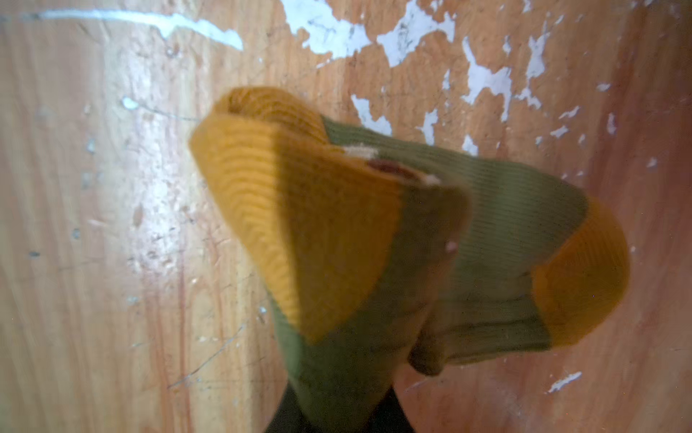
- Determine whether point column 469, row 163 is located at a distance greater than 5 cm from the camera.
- Yep
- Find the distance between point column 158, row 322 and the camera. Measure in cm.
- 8.8 cm
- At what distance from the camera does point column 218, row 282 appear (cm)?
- 9.1 cm
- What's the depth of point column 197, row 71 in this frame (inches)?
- 3.0 in
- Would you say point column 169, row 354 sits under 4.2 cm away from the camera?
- Nope
